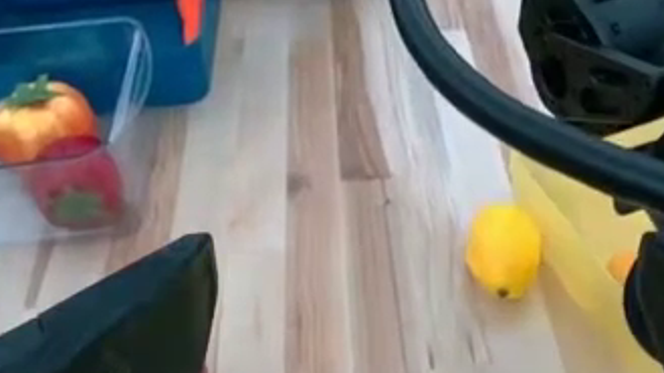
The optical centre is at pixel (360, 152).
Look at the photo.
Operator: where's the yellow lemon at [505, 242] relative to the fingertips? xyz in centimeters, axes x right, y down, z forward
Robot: (7.8, 3.9, 31.6)
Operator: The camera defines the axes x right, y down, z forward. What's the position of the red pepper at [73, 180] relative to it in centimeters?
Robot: (-20.0, 1.7, 44.0)
